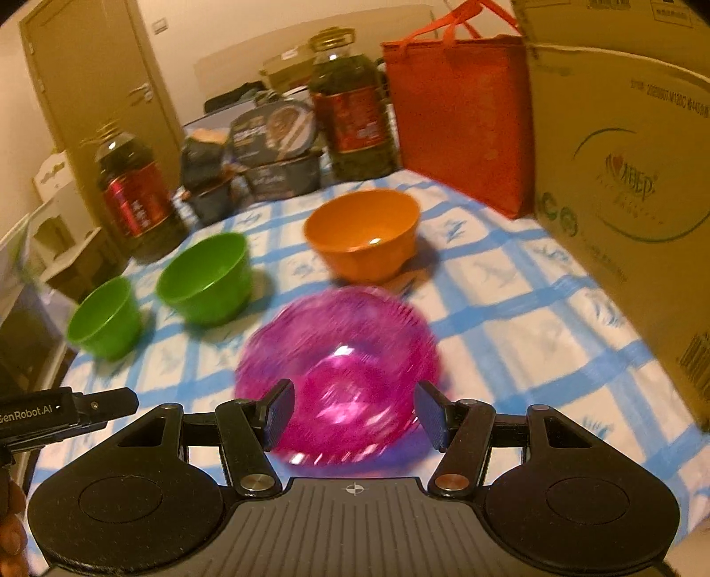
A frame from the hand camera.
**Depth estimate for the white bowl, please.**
I can't find the white bowl in this picture.

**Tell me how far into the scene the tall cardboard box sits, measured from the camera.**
24.0 cm from the camera.

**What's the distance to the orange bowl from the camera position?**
Somewhere near 47.1 cm.

